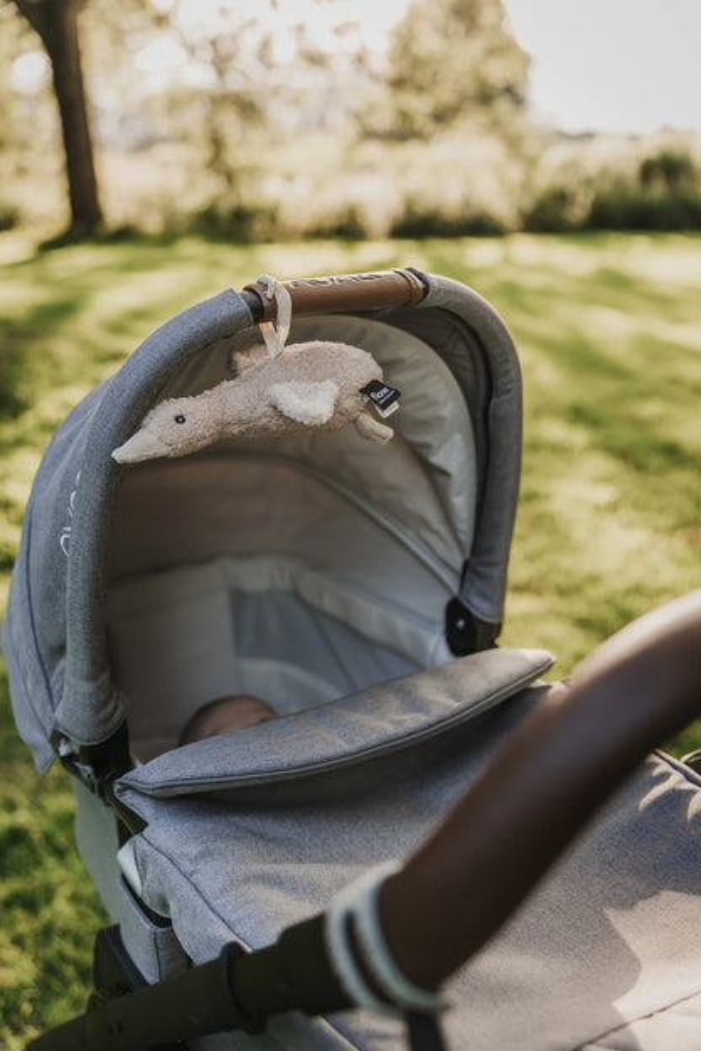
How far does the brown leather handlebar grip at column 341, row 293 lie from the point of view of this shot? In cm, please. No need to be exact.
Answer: About 111 cm from the camera.
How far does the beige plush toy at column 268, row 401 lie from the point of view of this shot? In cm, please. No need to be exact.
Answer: About 112 cm from the camera.
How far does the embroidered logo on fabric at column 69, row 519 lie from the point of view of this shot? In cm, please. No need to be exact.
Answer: About 116 cm from the camera.
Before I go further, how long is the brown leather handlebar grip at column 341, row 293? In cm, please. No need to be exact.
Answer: Estimated 14 cm.
